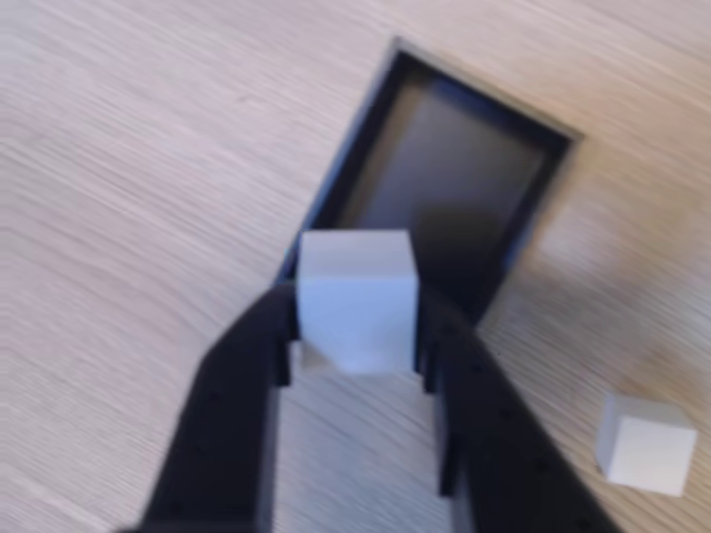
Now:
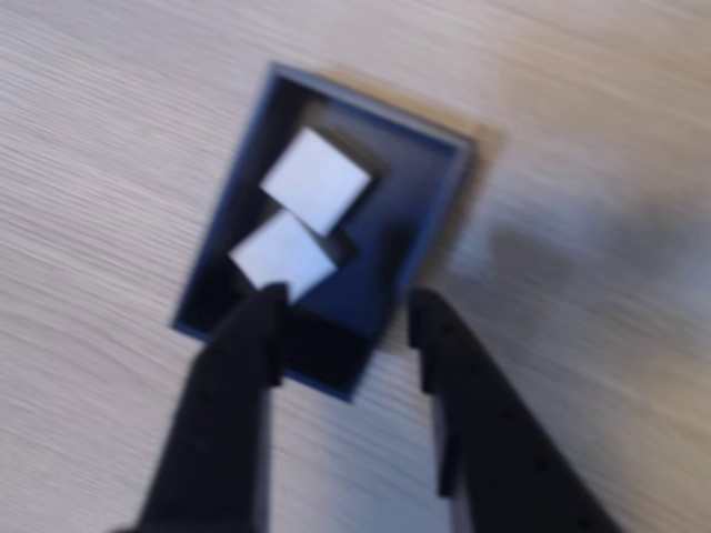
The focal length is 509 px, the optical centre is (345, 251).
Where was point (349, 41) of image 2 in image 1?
[453, 30]
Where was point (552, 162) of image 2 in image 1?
[633, 165]
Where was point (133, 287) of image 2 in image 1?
[213, 252]
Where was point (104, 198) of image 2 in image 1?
[191, 160]
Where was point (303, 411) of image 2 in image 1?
[374, 390]
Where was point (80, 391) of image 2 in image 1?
[140, 356]
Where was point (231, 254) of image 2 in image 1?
moved
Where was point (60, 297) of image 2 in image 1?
[131, 257]
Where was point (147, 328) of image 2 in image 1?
[222, 295]
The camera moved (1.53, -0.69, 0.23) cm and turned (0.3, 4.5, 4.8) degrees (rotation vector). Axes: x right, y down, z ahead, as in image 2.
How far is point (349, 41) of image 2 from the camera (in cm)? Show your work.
Same point in image 1: (453, 30)
Lens distortion: too large to triangulate
Estimated depth ≈ 14.5 cm
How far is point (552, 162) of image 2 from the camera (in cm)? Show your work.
Same point in image 1: (633, 165)
Lens distortion: too large to triangulate
Estimated depth ≈ 14.6 cm
